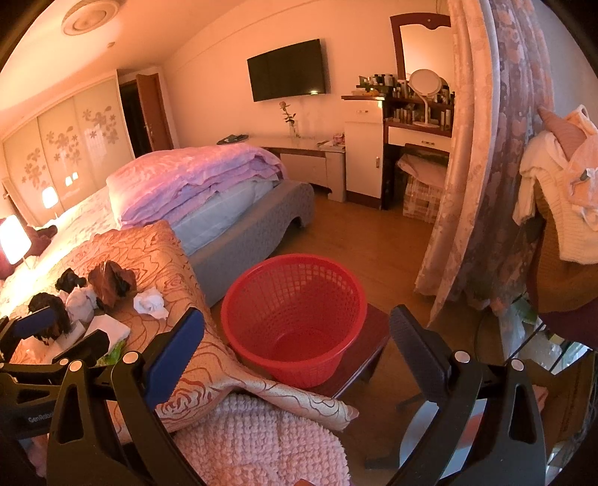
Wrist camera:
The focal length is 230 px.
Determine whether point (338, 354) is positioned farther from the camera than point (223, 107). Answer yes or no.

No

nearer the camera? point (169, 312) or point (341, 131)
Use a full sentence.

Of point (169, 312) and point (341, 131), the shallower in depth is point (169, 312).

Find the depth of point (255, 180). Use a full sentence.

Judging by eye, point (255, 180) is 116.5 centimetres from the camera.

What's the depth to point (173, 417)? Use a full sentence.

In this image, the depth of point (173, 417) is roughly 15.7 centimetres.

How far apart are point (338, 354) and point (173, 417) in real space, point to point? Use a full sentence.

Measured point to point, point (338, 354) and point (173, 417) are 19.6 centimetres apart.

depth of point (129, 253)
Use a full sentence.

Measured from the camera, point (129, 253) is 37.8 centimetres away.

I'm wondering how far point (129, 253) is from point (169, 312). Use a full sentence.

A string stretched from point (169, 312) to point (129, 253) would measure 22.8 centimetres.

